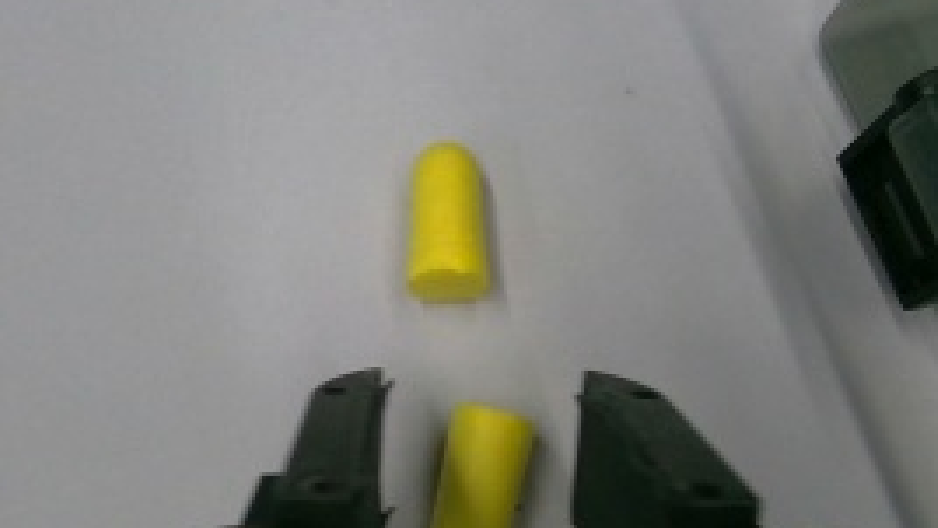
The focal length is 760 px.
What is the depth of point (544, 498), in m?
0.117
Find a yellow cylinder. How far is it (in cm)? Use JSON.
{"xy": [491, 435], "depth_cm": 10.7}
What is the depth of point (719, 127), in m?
0.129
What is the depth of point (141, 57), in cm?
13.4
